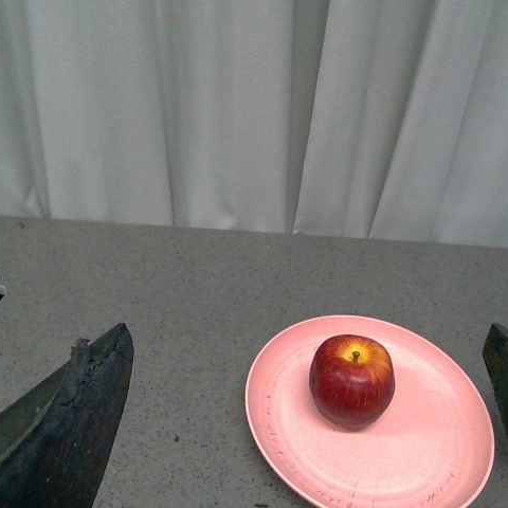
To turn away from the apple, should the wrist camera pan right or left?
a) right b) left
b
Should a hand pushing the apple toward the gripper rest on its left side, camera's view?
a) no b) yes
a
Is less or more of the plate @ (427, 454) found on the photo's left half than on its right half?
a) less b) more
a
